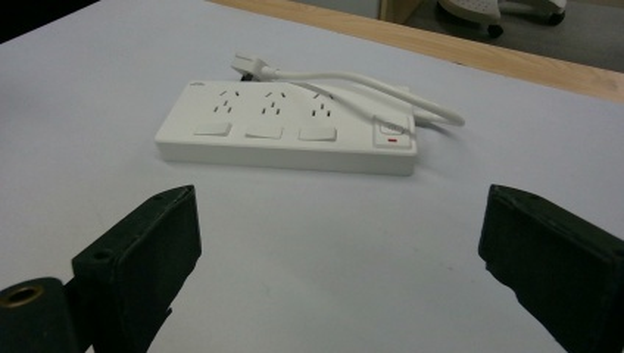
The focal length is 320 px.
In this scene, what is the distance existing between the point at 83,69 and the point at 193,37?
0.455 ft

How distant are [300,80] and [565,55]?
169.9 centimetres

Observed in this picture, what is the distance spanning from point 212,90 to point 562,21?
2055 millimetres

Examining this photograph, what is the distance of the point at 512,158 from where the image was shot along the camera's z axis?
262mm

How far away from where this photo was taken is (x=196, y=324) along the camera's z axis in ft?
0.626

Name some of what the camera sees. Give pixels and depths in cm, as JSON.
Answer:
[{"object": "white power strip", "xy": [286, 133], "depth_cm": 25.9}]

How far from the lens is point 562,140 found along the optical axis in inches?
10.70

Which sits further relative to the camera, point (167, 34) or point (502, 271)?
point (167, 34)

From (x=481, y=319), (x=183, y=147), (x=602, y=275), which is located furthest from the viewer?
(x=183, y=147)

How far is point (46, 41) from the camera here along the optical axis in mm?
441

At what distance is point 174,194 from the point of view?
0.086 m

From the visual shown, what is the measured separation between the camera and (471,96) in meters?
0.315

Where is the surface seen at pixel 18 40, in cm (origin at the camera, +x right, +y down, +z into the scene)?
(-41.1, -19.1, 44.7)

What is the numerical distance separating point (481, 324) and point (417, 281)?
0.041m

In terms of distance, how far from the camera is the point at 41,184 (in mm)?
271

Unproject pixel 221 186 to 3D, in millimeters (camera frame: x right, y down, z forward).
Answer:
(-73, 8, 259)

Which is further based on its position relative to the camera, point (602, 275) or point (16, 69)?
point (16, 69)

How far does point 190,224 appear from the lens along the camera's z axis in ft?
0.287
